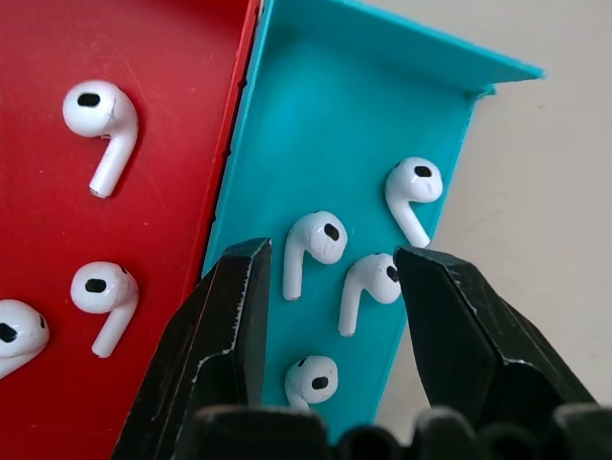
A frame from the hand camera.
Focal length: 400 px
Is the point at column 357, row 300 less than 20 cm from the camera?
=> Yes
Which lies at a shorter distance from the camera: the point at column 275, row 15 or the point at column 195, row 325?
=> The point at column 195, row 325
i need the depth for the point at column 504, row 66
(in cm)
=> 10.4 cm
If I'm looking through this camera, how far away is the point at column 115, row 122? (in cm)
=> 11.2 cm
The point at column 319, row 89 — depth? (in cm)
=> 12.6 cm
